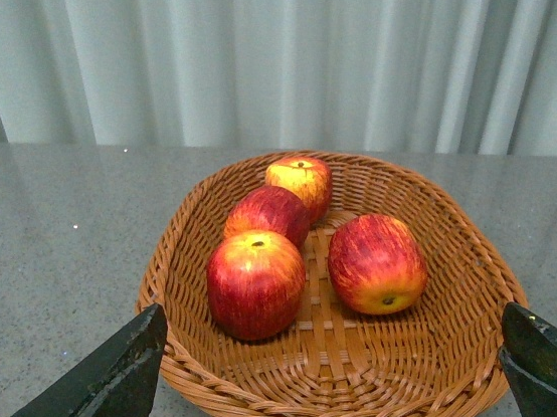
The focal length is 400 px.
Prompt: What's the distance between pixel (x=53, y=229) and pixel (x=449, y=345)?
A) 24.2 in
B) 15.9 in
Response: B

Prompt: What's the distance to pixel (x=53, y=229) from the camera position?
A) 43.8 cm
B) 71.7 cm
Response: A

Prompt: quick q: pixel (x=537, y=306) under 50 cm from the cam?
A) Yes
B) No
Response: A

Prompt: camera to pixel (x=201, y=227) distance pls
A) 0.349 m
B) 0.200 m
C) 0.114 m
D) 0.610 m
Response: A

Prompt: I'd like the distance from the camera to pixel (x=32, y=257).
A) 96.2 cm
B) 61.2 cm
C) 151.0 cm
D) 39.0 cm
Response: D

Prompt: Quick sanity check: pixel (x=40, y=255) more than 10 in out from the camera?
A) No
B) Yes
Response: B

